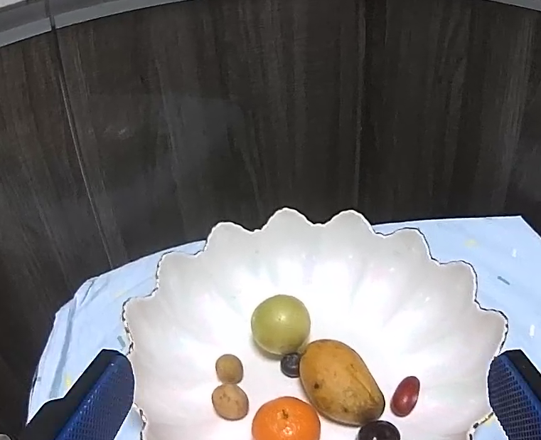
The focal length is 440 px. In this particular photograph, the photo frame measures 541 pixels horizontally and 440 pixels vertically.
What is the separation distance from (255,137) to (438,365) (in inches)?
14.83

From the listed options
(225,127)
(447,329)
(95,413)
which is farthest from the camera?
(225,127)

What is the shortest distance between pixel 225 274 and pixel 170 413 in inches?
5.56

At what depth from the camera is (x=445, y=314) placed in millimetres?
335

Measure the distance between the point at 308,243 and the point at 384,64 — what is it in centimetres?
35.1

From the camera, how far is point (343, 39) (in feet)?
1.956

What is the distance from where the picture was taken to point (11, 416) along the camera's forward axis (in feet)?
1.585

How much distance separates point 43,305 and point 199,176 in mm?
252

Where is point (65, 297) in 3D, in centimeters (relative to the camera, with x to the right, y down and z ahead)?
(-25.0, 9.1, 48.4)

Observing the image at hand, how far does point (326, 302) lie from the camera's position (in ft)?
1.295

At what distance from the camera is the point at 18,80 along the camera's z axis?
357mm

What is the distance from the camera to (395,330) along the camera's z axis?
0.361m

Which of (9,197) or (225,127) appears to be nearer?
(9,197)

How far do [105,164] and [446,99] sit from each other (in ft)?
1.446

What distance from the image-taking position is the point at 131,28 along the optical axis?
40.8 cm

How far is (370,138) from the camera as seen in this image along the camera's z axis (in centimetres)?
69.4

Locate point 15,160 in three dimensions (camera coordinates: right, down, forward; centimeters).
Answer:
(-25.9, -6.0, 38.7)

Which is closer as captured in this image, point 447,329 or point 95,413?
point 95,413

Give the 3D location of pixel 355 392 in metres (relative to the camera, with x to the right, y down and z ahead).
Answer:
(0.057, 0.119, 0.281)

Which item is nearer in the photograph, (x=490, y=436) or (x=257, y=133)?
(x=490, y=436)

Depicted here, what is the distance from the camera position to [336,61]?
1.991ft

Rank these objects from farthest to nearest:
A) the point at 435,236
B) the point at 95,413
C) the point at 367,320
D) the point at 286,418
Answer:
the point at 435,236 > the point at 367,320 > the point at 286,418 > the point at 95,413
